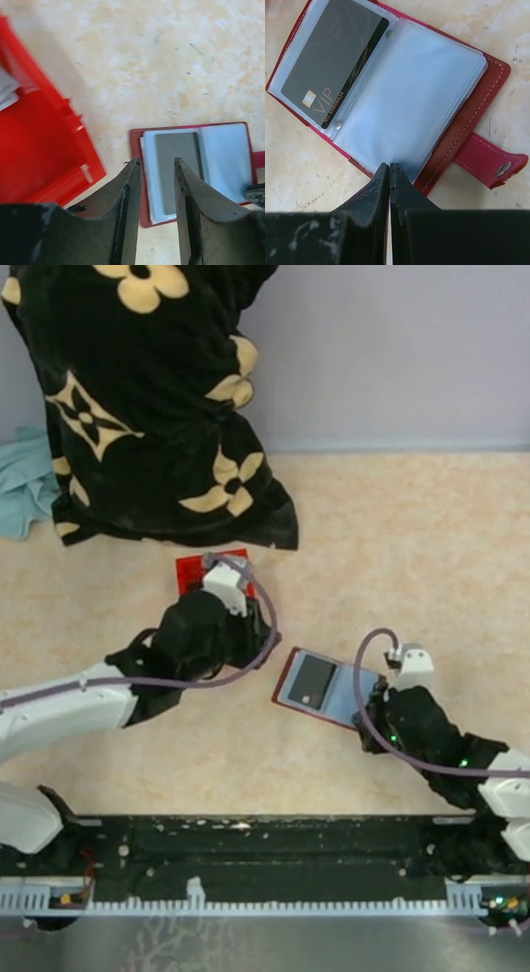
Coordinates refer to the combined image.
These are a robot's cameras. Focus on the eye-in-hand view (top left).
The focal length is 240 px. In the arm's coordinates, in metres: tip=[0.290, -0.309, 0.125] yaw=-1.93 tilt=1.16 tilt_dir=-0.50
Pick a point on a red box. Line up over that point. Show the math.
Red box: pixel (30, 155)
Going straight down, the gripper lands at: (124, 177)
Gap right in the picture ≈ -0.090 m
Gap up in the picture ≈ 0.017 m
Picture right, in the arm's axes = (cos(yaw), sin(yaw)) = (cos(-1.93), sin(-1.93)) = (-0.352, -0.936)
Picture up, in the arm's axes = (-sin(yaw), cos(yaw)) = (0.936, -0.352)
Move = gap right · picture right + gap up · picture up = -0.090 · (-0.352, -0.936) + 0.017 · (0.936, -0.352) = (0.048, 0.078) m
Goal = tip + move = (0.290, -0.309) + (0.048, 0.078) = (0.338, -0.231) m
Distance to move = √(0.048² + 0.078²) = 0.092 m
Lined up before moving (within 0.02 m)? 0.092 ≥ 0.02, so no
